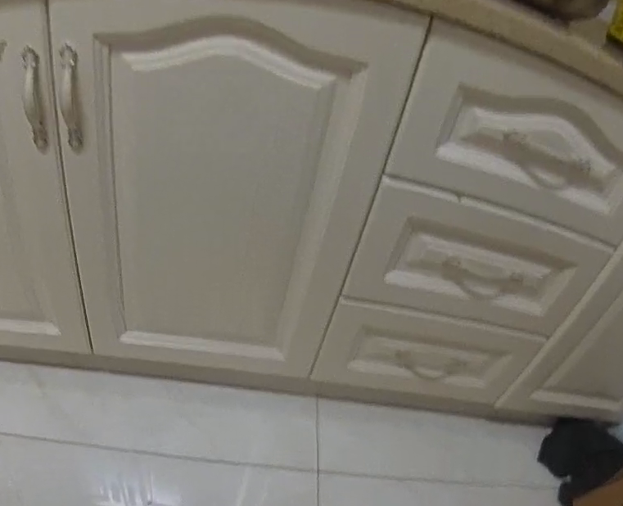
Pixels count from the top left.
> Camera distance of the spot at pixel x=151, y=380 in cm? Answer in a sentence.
The camera sees the spot at pixel x=151, y=380 at a depth of 101.1 cm.
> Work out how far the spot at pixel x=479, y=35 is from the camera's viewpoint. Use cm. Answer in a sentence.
The depth at the spot at pixel x=479, y=35 is 55.2 cm.
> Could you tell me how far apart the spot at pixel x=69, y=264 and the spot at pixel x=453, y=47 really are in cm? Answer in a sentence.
Taking depth into account, the spot at pixel x=69, y=264 and the spot at pixel x=453, y=47 are 60.9 cm apart.
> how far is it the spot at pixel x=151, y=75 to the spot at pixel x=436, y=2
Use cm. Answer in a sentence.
The 3D distance between the spot at pixel x=151, y=75 and the spot at pixel x=436, y=2 comes to 32.1 cm.
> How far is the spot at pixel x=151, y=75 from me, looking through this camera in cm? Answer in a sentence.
From where the picture was taken, the spot at pixel x=151, y=75 is about 57.6 cm away.
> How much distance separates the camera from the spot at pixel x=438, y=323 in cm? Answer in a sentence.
The depth of the spot at pixel x=438, y=323 is 86.2 cm.
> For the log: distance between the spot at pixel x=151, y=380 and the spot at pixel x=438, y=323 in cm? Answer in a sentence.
The 3D distance between the spot at pixel x=151, y=380 and the spot at pixel x=438, y=323 comes to 56.3 cm.
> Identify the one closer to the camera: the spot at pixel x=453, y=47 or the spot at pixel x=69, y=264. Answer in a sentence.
Of the spot at pixel x=453, y=47 and the spot at pixel x=69, y=264, the camera is closer to the spot at pixel x=453, y=47.
